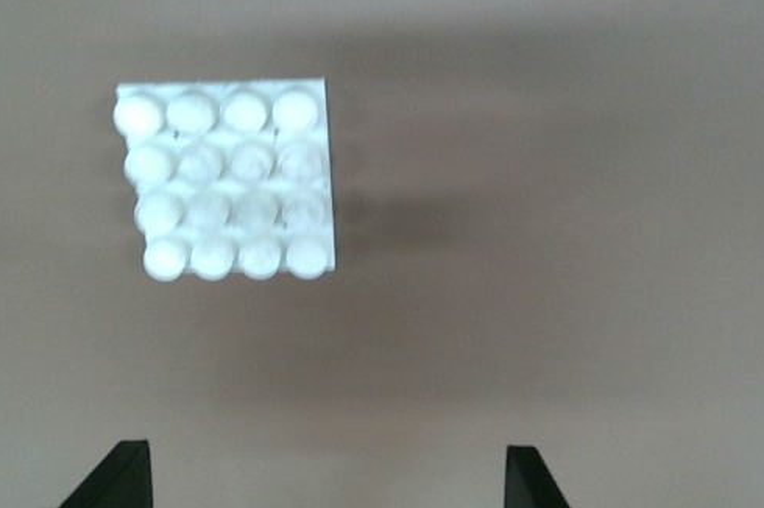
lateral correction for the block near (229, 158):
left
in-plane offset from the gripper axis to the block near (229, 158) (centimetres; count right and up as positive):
[-7.8, 8.4]
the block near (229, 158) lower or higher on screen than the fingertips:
higher
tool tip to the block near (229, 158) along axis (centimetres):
22.9
